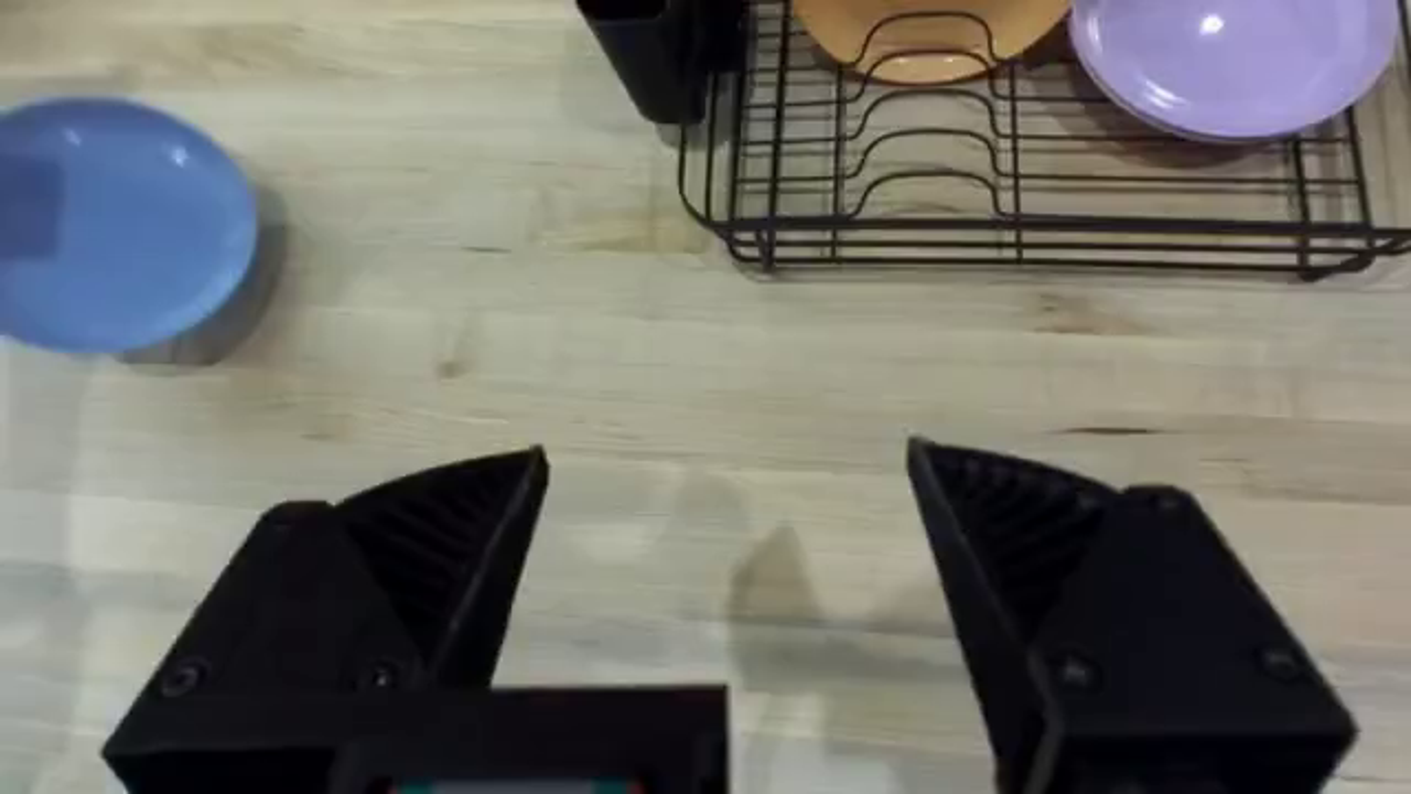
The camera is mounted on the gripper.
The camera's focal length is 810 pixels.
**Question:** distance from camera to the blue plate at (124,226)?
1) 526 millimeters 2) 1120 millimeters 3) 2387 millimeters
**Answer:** 1

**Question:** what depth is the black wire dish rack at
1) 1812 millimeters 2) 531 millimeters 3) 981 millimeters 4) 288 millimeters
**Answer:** 2

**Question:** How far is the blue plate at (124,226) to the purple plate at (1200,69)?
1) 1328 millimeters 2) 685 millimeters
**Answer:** 2

